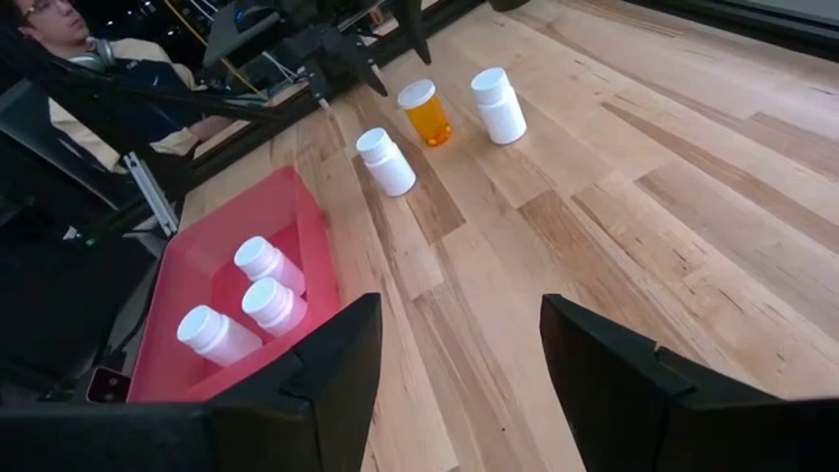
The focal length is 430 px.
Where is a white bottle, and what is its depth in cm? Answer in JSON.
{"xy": [500, 106], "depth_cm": 42.6}
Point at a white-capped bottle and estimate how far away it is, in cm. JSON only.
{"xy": [275, 307], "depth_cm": 35.7}
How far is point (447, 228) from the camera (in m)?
0.418
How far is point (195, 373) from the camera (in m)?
0.439
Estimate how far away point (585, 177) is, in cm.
38.1
